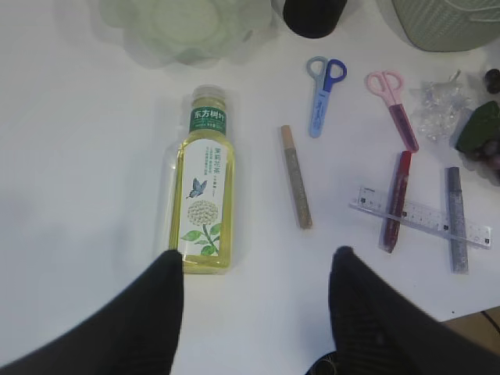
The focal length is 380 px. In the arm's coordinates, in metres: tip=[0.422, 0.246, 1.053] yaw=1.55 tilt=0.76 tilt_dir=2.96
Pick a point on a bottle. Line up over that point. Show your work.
Bottle: at (201, 216)
Going straight down, the gripper lands at: (209, 310)
Gap right in the picture ≈ -0.015 m
Gap up in the picture ≈ 0.080 m
Picture right, in the arm's axes = (cos(yaw), sin(yaw)) = (cos(1.55), sin(1.55)) = (0.021, 1.000)
Picture up, in the arm's axes = (-sin(yaw), cos(yaw)) = (-1.000, 0.021)
Move = gap right * picture right + gap up * picture up = -0.015 * (0.021, 1.000) + 0.080 * (-1.000, 0.021) = (-0.080, -0.013) m
Goal = tip + move = (0.422, 0.246) + (-0.080, -0.013) = (0.342, 0.233) m
Distance to move = sqrt((-0.080)^2 + (-0.013)^2) = 0.081 m
Already lined up (within 0.02 m)? 0.081 >= 0.02, so no
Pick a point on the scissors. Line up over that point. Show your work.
Scissors: at (325, 82)
Going straight down, the gripper lands at: (209, 310)
Gap right in the picture ≈ 0.135 m
Gap up in the picture ≈ 0.284 m
Picture right, in the arm's axes = (cos(yaw), sin(yaw)) = (cos(1.55), sin(1.55)) = (0.021, 1.000)
Picture up, in the arm's axes = (-sin(yaw), cos(yaw)) = (-1.000, 0.021)
Move = gap right * picture right + gap up * picture up = 0.135 * (0.021, 1.000) + 0.284 * (-1.000, 0.021) = (-0.281, 0.141) m
Goal = tip + move = (0.422, 0.246) + (-0.281, 0.141) = (0.141, 0.387) m
Distance to move = sqrt((-0.281)^2 + 0.141^2) = 0.314 m
Already lined up (within 0.02 m)? 0.314 >= 0.02, so no
